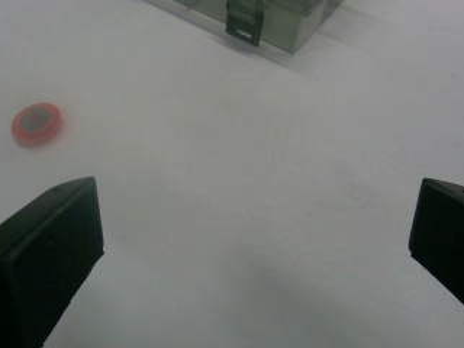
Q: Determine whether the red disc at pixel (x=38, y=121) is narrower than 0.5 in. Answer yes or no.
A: No
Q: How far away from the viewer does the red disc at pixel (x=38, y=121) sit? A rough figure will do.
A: 0.19 m
